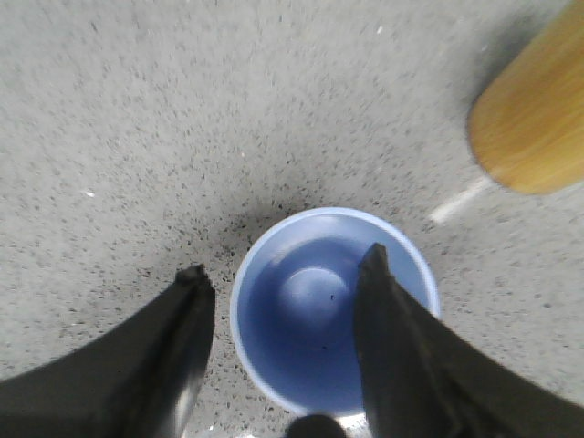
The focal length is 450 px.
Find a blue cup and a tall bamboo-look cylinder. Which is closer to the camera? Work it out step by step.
Blue cup: at (295, 285), depth ~ 27.0 cm
Tall bamboo-look cylinder: at (526, 120), depth ~ 24.3 cm
Compare the depths: 24.3 < 27.0
Closer: tall bamboo-look cylinder
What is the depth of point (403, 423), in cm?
8.5
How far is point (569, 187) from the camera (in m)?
0.292
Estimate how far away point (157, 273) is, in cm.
27.4
